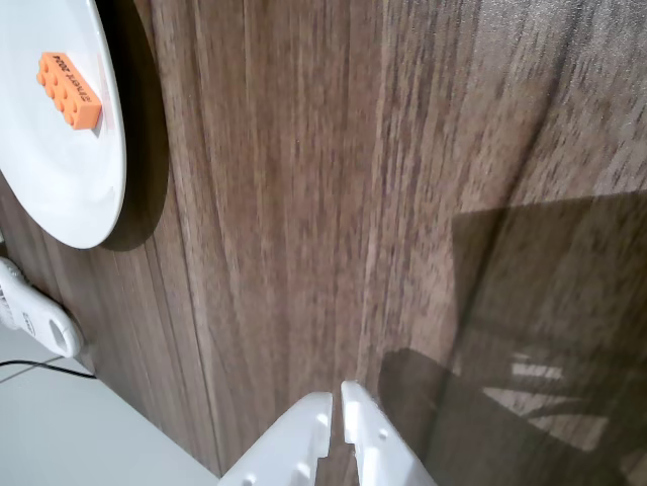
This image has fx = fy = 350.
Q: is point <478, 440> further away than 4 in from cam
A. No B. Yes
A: B.
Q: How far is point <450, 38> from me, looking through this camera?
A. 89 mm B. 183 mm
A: A.
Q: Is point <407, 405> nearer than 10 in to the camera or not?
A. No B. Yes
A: B.
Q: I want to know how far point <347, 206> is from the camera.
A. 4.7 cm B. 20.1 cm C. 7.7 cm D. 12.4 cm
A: D.
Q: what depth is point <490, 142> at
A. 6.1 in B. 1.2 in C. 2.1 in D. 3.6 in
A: D.
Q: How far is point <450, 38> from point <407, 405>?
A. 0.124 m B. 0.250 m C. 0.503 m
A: A.
